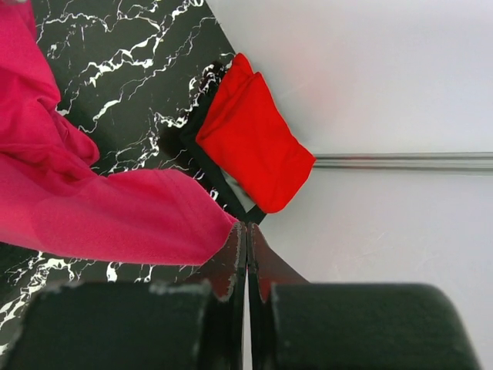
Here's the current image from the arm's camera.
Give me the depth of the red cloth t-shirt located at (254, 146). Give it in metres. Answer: 0.547m
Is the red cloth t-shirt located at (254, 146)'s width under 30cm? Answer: yes
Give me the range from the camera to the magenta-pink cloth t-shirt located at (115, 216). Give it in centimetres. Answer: 23.2cm
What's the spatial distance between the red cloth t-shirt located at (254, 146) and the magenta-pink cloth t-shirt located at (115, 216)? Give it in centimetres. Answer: 34.8cm
